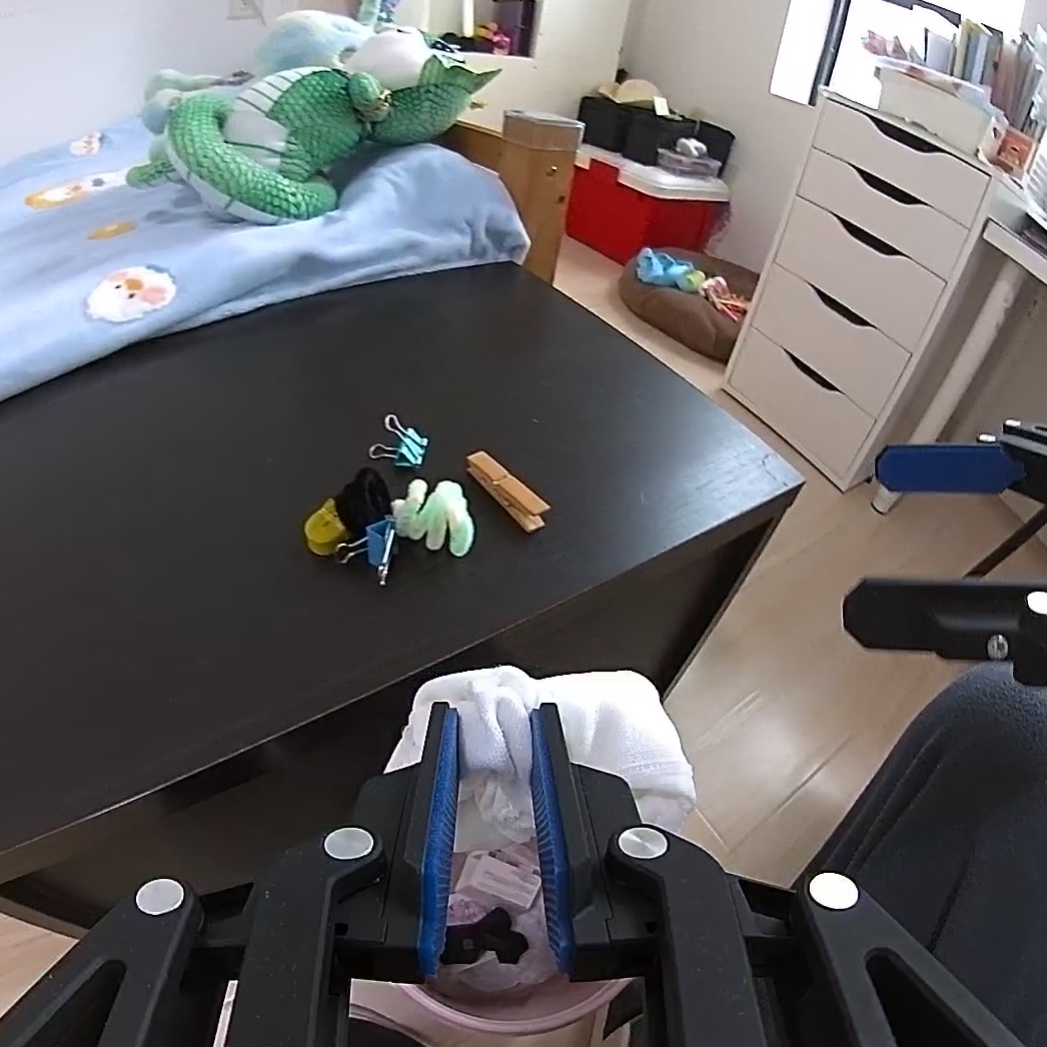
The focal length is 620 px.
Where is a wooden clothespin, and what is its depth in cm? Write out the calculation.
Location: (512, 495)
Edge pixels: (472, 453), (543, 524)
Size in pixels = √((543 − 472)² + (524 − 453)²) = 100 px
Real size ≈ 6.0 cm
Depth = focal length × real size / size in pixels = 620 × 6.0 / 100 = 37.2 cm
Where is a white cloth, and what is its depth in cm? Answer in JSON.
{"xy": [618, 726], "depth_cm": 13.1}
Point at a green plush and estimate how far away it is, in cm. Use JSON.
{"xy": [256, 152], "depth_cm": 47.7}
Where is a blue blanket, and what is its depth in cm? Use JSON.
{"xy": [45, 264], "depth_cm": 50.6}
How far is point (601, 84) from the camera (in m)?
1.395
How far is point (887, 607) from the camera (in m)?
0.120
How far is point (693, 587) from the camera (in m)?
0.473
